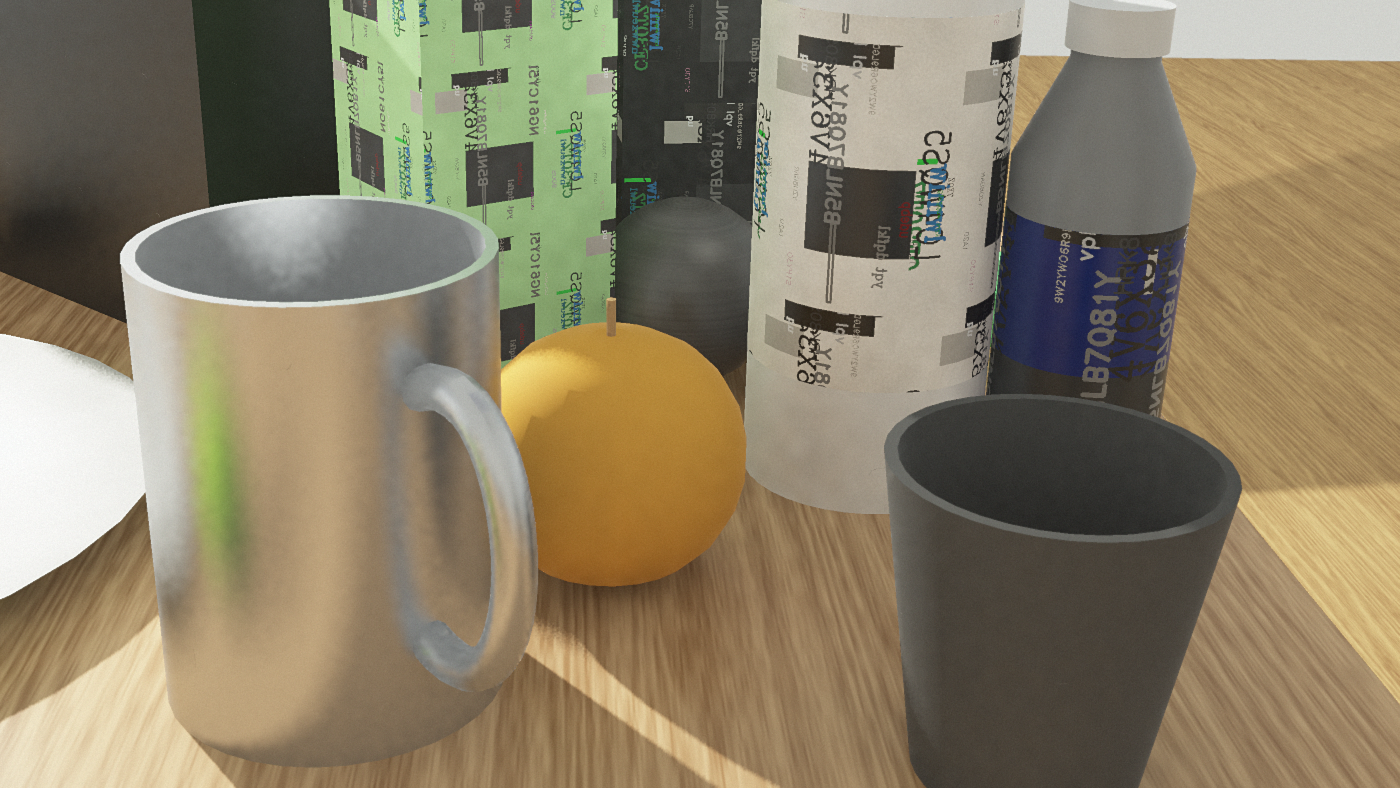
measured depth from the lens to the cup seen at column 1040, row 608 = 13.2 inches
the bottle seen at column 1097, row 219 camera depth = 18.7 inches
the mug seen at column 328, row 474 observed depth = 13.9 inches
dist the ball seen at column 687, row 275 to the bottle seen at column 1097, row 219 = 5.7 inches
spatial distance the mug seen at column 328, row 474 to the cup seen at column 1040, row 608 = 5.9 inches
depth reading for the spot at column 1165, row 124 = 18.7 inches
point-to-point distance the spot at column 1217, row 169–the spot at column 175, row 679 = 150.6 inches
